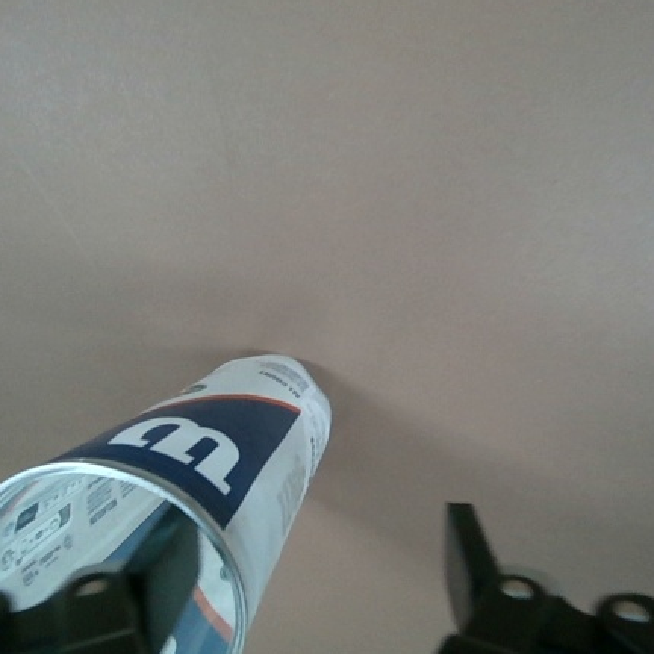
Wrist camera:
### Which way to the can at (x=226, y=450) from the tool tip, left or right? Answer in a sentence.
To grasp the can at (x=226, y=450), the jaws have to slide left.

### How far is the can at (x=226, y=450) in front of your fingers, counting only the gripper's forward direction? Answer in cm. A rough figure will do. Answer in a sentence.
For the fingertips to be even with the can at (x=226, y=450), the arm must advance 1 cm.

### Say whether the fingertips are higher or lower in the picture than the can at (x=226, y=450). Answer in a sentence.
In the picture, the fingertips appear lower than the can at (x=226, y=450).

